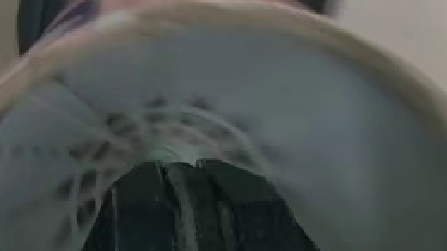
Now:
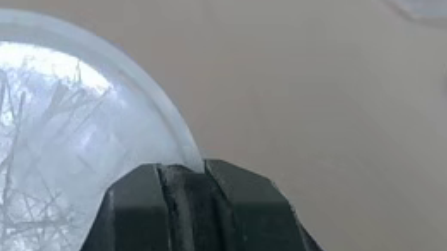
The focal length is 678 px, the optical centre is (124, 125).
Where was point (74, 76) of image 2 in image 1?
moved
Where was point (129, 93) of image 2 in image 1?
moved
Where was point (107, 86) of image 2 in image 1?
moved
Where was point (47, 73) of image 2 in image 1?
moved
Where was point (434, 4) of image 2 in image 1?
out of view
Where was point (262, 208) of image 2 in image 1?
on the gripper
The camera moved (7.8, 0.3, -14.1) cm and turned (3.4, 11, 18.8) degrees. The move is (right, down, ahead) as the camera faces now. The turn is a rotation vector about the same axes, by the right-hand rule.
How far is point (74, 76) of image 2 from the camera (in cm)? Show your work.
Match in image 1: it moved, so can't triangulate
Depth ~ 11.3 cm
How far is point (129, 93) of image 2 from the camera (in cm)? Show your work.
Match in image 1: it moved, so can't triangulate
Depth ~ 10.9 cm
